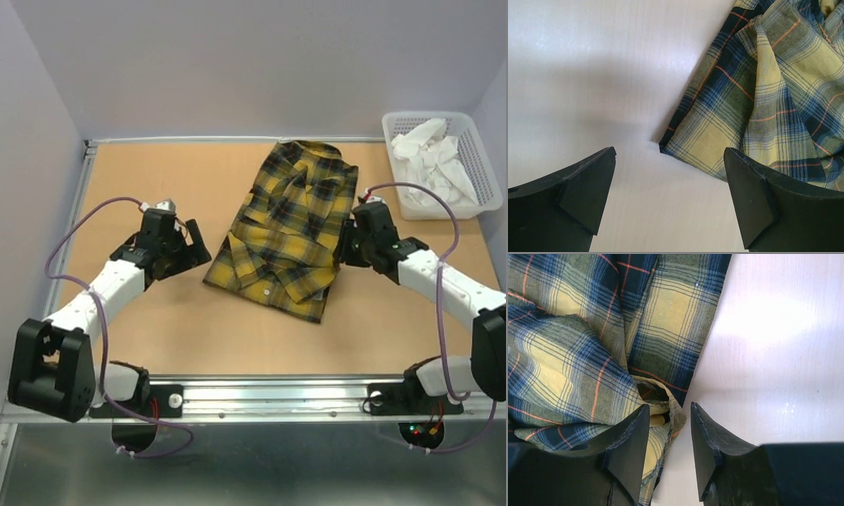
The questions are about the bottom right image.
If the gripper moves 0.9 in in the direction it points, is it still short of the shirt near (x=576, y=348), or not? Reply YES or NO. YES.
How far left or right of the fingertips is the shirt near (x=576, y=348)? Left 7.7 cm.
